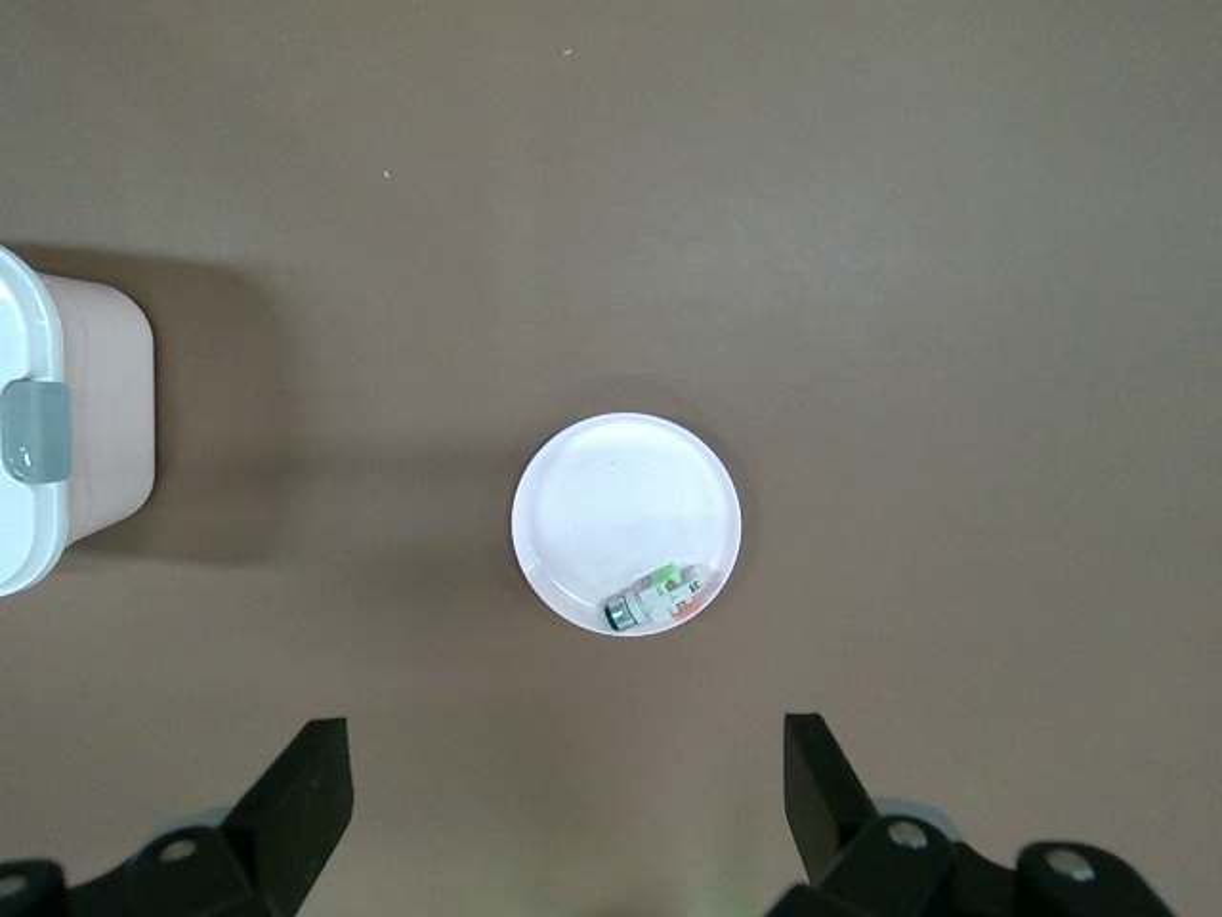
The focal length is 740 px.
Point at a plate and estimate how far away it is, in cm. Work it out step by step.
Pixel: (625, 505)
Edges: (512, 524), (739, 524)
Apparent size = 739 - 512 = 227 px
Actual size ≈ 18.5 cm
Distance from the camera = focal length × actual size / apparent size = 740 × 18.5 / 227 = 60.3 cm
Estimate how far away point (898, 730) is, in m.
0.629
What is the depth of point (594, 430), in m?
0.597
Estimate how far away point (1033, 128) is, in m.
0.545
